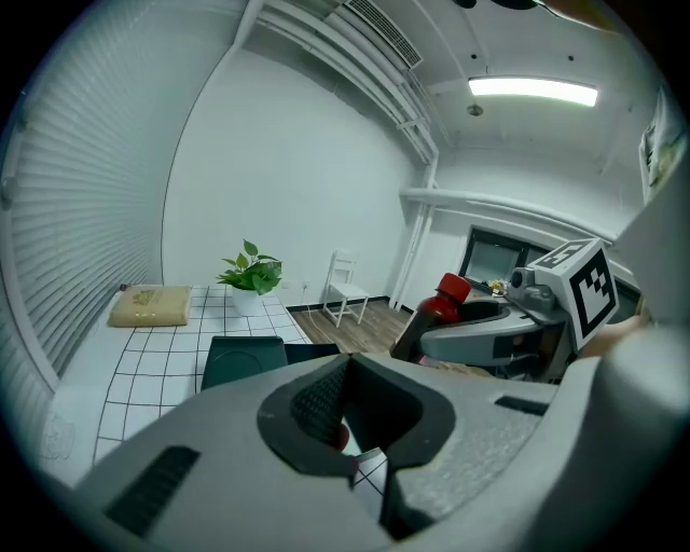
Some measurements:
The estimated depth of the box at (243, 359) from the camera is 24 centimetres.
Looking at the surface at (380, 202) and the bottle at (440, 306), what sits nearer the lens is the bottle at (440, 306).
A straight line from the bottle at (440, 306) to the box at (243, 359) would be 31 centimetres long.
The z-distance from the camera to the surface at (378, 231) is 246 centimetres.
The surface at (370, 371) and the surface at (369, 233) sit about 238 centimetres from each other.
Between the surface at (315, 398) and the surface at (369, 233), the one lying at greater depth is the surface at (369, 233).
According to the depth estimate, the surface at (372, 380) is 8 centimetres from the camera.
